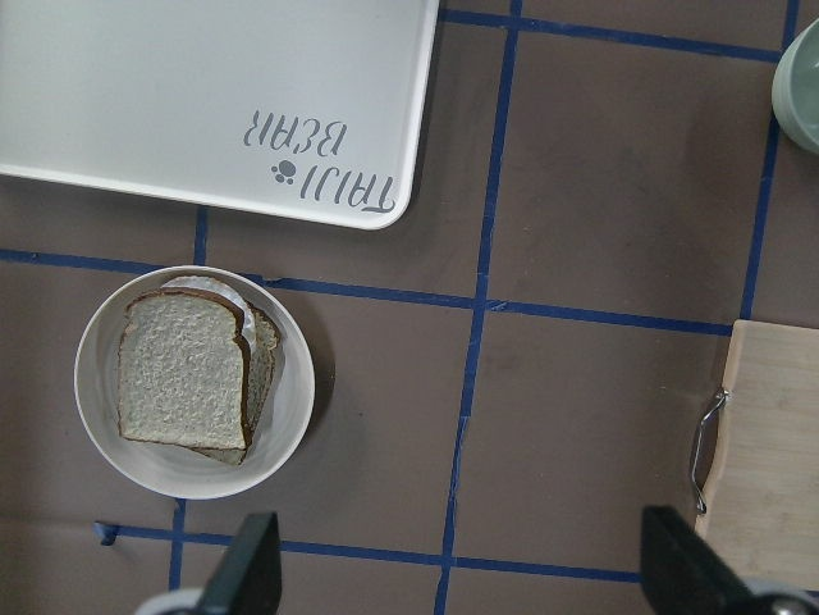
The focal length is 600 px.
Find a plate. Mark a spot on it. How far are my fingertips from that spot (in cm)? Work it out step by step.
Where the fingertips would meet: pixel (455, 522), depth ≈ 16.0 cm
Plate: pixel (172, 470), depth ≈ 51.4 cm
Ahead = object depth − fingertip depth = 51.4 − 16.0 = 35.4 cm
Right of the fingertips ≈ -21.9 cm
Down from the fingertips ≈ 8.3 cm
Total distance = √(ahead² + right² + down²) = √(35.4² + (-21.9)² + 8.3²) = 42.4 cm
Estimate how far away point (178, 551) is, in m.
0.537
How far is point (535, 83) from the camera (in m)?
0.499
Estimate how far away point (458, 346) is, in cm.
52.2
